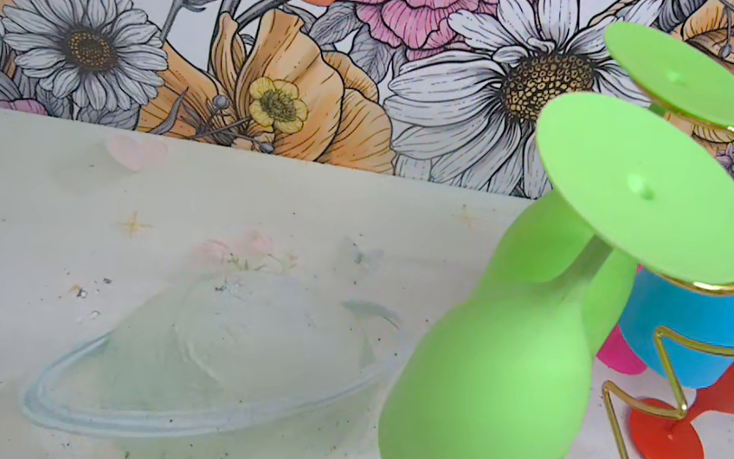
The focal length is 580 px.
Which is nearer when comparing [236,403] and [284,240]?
[236,403]

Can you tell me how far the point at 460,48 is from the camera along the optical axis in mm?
606

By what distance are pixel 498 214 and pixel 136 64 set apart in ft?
1.279

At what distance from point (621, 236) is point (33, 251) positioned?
470 mm

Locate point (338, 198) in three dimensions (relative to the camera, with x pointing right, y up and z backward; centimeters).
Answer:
(-2.6, 2.8, -62.0)

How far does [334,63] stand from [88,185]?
246 mm

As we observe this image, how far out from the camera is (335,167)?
657mm

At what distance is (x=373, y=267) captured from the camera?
22.15 inches

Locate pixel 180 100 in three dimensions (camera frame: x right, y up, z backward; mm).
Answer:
(-178, 116, -630)

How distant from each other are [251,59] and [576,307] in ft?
1.548

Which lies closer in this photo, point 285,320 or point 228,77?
point 285,320

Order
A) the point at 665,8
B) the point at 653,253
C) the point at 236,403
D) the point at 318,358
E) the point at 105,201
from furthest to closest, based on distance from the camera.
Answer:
the point at 665,8
the point at 105,201
the point at 318,358
the point at 236,403
the point at 653,253

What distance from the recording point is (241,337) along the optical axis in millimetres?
474

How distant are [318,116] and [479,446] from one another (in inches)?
18.66

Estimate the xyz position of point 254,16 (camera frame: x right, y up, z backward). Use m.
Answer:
(-0.098, 0.180, -0.581)

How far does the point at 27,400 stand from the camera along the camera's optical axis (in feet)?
1.333

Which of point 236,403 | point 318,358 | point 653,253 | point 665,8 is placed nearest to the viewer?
point 653,253

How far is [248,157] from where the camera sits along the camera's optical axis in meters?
0.634

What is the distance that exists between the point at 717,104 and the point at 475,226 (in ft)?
1.365

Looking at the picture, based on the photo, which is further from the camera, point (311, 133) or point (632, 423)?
point (311, 133)

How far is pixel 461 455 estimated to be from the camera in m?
0.227

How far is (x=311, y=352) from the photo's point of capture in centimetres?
47.7

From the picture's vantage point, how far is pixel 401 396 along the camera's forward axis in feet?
0.846
